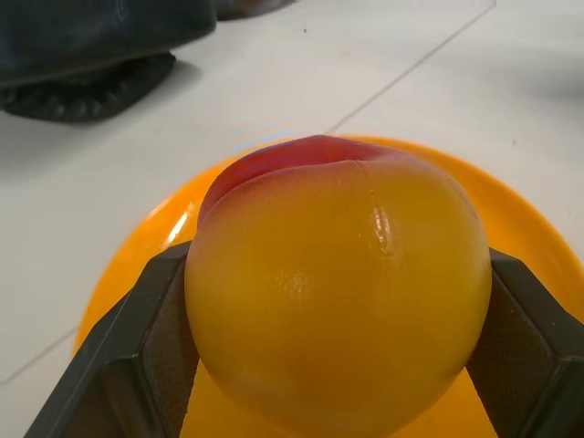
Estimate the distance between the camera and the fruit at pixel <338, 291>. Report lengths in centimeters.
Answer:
6.2 centimeters
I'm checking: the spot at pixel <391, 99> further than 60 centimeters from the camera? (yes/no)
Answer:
no
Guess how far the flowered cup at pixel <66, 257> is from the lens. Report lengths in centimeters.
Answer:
not in this picture
